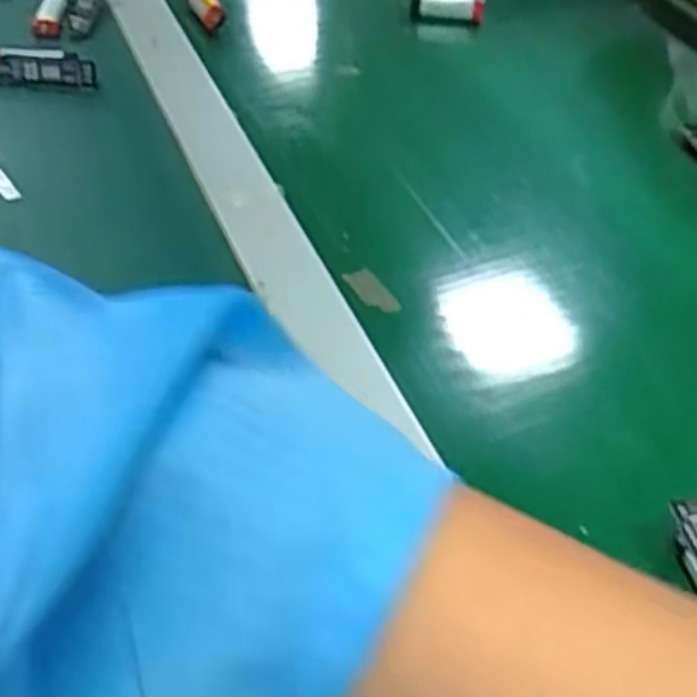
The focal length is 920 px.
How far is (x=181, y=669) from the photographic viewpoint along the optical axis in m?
0.166

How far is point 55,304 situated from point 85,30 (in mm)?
559

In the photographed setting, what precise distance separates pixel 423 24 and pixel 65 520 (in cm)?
64.0

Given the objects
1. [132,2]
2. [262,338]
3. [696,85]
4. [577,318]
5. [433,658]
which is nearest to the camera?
[433,658]

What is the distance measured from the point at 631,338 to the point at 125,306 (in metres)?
0.899

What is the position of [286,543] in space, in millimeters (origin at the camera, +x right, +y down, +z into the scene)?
(-12, 36, 168)

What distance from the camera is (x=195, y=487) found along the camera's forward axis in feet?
0.569

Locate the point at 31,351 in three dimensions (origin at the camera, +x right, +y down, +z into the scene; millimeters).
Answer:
(-59, 1, 172)

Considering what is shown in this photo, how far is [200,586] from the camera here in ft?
0.550

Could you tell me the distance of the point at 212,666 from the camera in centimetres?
16.5

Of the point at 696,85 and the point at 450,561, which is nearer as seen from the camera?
the point at 450,561

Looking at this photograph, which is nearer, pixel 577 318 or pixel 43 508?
pixel 43 508

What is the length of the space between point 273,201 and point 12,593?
389 millimetres

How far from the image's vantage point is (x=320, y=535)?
0.168m

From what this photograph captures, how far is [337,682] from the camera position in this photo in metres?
0.165

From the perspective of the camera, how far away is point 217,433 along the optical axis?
180 millimetres

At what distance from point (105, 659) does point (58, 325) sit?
64mm

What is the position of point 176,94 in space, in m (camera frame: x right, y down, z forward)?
(-0.141, -0.207, 0.764)

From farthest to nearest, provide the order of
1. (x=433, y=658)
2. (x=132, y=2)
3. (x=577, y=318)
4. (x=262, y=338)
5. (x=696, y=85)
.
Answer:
(x=577, y=318) → (x=696, y=85) → (x=132, y=2) → (x=262, y=338) → (x=433, y=658)

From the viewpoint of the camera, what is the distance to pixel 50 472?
165mm

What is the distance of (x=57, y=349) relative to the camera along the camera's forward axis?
173 millimetres

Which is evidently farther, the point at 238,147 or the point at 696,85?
the point at 696,85

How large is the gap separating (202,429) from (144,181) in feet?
1.468
